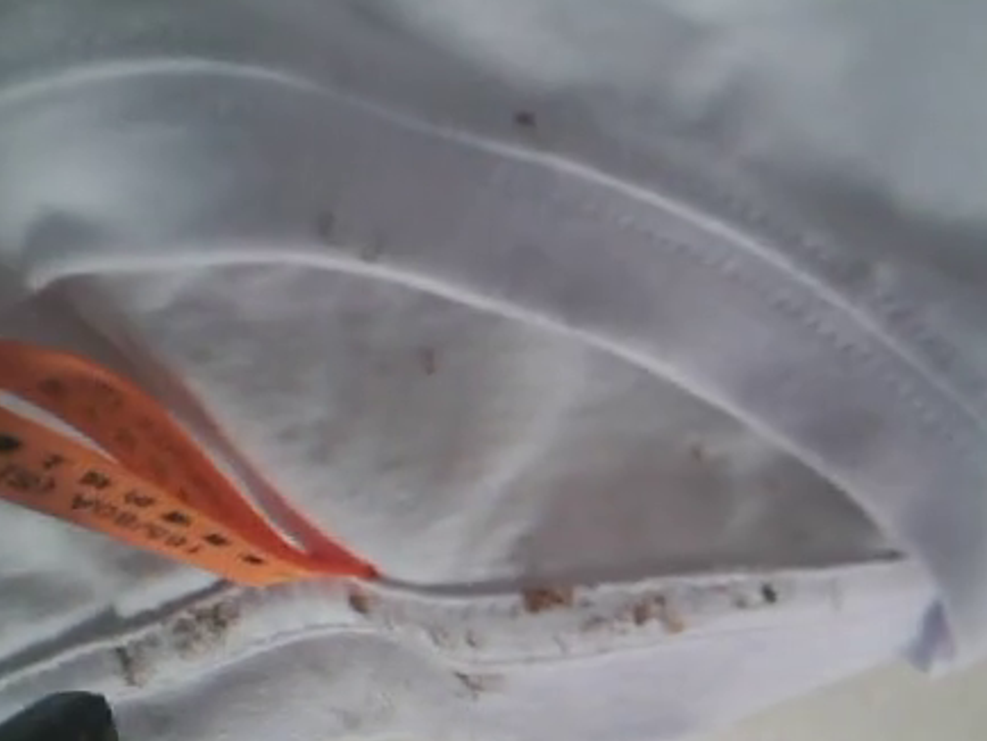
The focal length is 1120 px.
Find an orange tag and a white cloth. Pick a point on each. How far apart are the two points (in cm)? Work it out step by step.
Orange tag: pixel (151, 492), depth ≈ 11.9 cm
White cloth: pixel (803, 314), depth ≈ 12.4 cm
Offset in the image plane ≈ 7.3 cm
Depth offset = 12.4 − 11.9 = 0.5 cm
Distance = √(offset in the image plane² + depth offset²) = √(7.3² + 0.5²) = 7.3 cm
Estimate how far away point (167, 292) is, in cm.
12.1
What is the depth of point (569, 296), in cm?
11.6
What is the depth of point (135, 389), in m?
0.121
